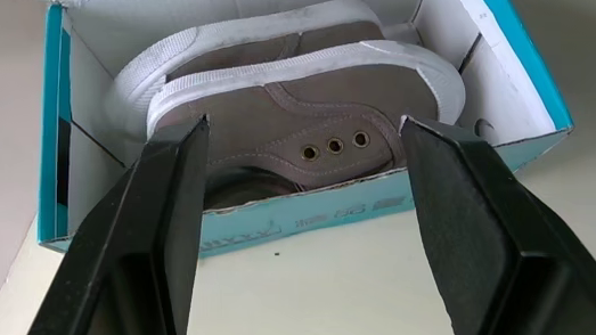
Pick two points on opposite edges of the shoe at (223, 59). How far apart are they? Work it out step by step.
Real span ≈ 15.2 cm
Edges: (106, 109), (360, 1)
Apparent span = √((360 − 106)² + (109 − 1)²) = 276 px
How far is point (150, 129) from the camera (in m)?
0.21
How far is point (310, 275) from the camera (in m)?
0.24
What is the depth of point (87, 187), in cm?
20.5
